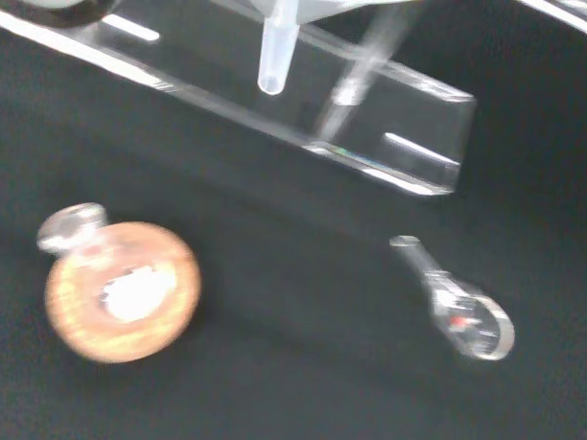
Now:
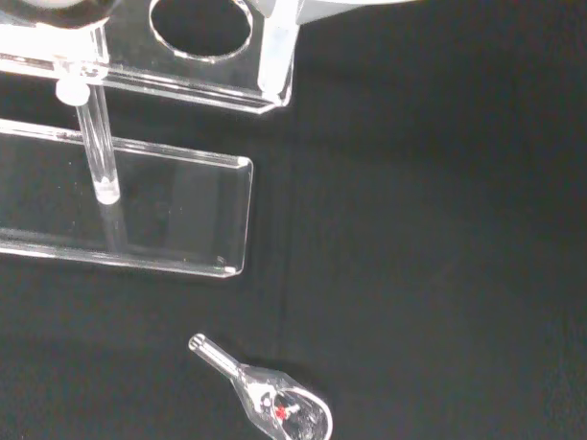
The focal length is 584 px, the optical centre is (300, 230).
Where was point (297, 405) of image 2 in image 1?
[478, 318]
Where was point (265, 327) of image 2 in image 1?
[454, 246]
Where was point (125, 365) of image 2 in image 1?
[335, 246]
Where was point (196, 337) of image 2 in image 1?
[396, 239]
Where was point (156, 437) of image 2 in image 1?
[356, 313]
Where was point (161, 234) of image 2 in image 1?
[375, 143]
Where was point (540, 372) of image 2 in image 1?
out of view
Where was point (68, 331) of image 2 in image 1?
[292, 205]
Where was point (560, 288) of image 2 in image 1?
out of view
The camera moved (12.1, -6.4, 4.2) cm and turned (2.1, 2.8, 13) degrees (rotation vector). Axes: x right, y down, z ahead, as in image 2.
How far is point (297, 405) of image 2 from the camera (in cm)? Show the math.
In image 1: (478, 318)
Lens distortion: small
Without the rotation = (478, 318) rotated by (-2.1, -2.8, -13) degrees = (466, 300)
Shift in x = 466 - 297 = 169 px
Pixels from centre = 466 - 300 = 166 px
Depth = (focal length · move right - pixels from centre · move ahead) / shift = (584 · 12.1 - 166 · 4.2) / 169 = (7066.4 - 697.2) / 169 = 6369.2 / 169 = 37.7 cm
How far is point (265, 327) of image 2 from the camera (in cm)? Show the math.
In image 1: (454, 246)
Lens distortion: small
Without the rotation = (454, 246) rotated by (-2.1, -2.8, -13) degrees = (426, 235)
Shift in x = 426 - 265 = 161 px
Pixels from centre = 426 - 300 = 126 px
Depth = (focal length · move right - pixels from centre · move ahead) / shift = (584 · 12.1 - 126 · 4.2) / 161 = (7066.4 - 529.2) / 161 = 6537.2 / 161 = 40.6 cm
